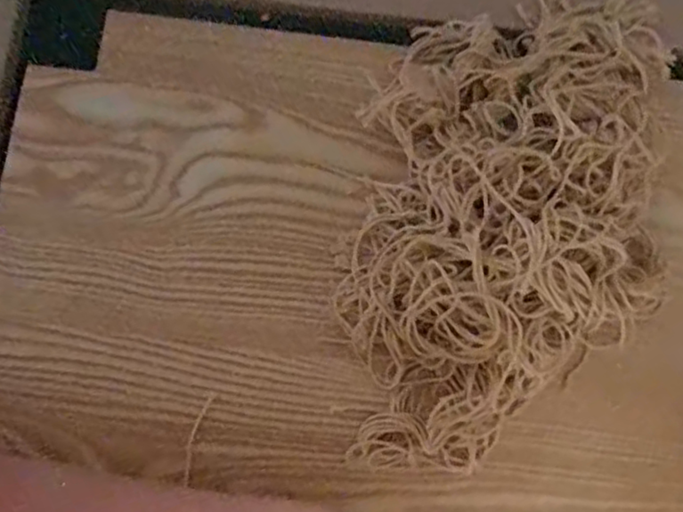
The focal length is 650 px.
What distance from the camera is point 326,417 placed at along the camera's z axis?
35.3cm

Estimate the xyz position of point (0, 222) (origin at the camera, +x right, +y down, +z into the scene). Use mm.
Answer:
(-195, -18, 378)

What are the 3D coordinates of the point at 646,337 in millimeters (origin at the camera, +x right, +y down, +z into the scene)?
(174, 48, 365)

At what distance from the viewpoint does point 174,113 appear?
392 mm

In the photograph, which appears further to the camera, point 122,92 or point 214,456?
point 122,92

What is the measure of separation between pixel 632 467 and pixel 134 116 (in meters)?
0.348

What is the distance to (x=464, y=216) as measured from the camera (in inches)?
13.33

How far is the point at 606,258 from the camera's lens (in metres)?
0.341

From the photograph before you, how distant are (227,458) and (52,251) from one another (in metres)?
0.156

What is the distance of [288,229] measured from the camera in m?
0.381

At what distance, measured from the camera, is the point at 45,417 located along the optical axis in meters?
0.353

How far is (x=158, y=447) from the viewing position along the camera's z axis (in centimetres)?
34.8

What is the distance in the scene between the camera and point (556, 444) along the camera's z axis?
0.350 m

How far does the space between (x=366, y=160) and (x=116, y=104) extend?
152 millimetres

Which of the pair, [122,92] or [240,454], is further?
[122,92]

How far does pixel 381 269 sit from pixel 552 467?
144 millimetres

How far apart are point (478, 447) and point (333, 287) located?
11.9 cm

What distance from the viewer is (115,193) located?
0.382 metres

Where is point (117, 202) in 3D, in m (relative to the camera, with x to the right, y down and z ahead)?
(-0.130, -0.030, 0.382)

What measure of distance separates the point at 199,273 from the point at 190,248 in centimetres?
1.6

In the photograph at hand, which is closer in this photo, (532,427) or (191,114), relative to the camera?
(532,427)
